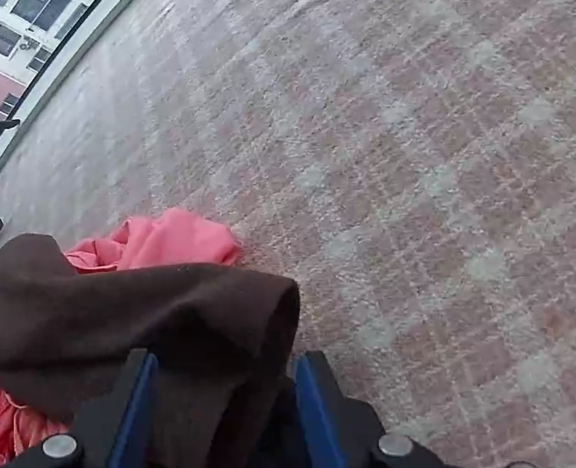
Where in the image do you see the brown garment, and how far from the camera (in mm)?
(150, 320), 149 mm

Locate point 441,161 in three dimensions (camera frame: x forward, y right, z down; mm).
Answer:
(163, 59, -28)

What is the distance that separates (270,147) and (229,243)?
0.186 ft

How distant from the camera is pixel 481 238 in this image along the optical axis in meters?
0.144

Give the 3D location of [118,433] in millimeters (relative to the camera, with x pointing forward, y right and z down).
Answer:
(77, -33, 40)

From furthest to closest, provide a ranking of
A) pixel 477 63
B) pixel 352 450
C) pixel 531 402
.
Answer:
pixel 477 63, pixel 531 402, pixel 352 450

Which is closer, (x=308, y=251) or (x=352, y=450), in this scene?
(x=352, y=450)

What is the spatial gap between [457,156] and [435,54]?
5.3cm

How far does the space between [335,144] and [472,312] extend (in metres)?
0.097

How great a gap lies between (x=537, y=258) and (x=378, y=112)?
0.094 meters

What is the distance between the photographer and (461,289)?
14.2cm

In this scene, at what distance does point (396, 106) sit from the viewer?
0.184m

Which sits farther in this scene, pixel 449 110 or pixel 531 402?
pixel 449 110

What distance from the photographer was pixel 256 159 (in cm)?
22.5

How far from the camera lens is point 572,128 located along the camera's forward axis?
0.133 m

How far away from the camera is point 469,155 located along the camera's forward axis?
157mm

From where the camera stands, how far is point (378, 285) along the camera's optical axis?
0.532 ft

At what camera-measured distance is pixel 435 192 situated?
16.0 centimetres
